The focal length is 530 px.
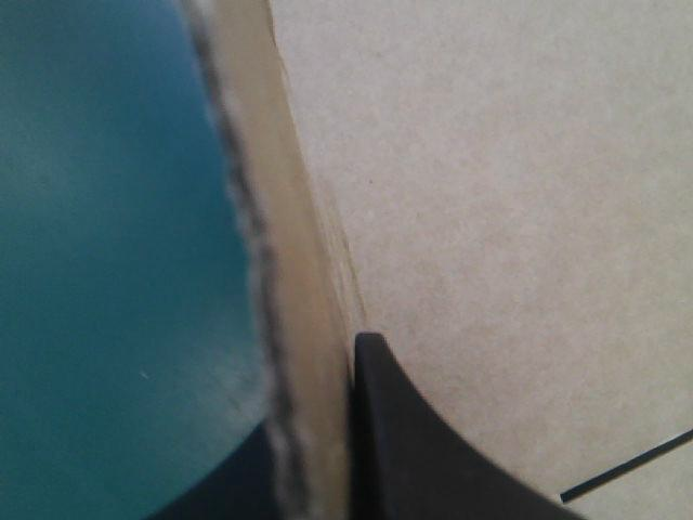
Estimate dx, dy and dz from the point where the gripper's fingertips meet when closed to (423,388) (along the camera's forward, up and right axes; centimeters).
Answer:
(10.0, -3.2, 3.2)

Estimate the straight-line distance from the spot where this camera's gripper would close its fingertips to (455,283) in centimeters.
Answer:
10.5

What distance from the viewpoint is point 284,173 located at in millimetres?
218

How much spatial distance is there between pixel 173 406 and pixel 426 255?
0.127m

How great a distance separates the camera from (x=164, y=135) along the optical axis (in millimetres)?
219

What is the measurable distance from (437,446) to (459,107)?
0.518 ft

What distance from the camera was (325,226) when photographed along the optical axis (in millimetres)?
218

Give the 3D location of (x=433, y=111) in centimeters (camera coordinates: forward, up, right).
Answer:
(20.8, 4.8, 3.6)

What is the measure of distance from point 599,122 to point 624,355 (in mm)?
91

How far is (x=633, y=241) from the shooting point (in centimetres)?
20.7

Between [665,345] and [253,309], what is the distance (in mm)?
163

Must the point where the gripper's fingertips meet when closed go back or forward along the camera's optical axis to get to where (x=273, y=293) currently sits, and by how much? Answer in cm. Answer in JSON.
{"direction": "forward", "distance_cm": 10.3}

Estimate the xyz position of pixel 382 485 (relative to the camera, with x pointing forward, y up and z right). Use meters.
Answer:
(0.065, -0.030, 0.005)

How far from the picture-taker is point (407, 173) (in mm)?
212

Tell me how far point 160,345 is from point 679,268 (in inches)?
8.27

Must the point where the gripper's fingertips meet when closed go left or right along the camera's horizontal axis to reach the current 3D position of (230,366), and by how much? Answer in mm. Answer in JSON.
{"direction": "left", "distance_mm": 49}

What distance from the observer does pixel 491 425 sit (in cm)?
22.0

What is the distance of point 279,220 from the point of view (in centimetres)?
22.0

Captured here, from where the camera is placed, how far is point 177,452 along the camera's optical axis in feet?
0.773

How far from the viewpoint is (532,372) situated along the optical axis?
0.708ft

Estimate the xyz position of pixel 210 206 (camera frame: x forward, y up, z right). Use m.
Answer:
(0.220, 0.011, -0.054)
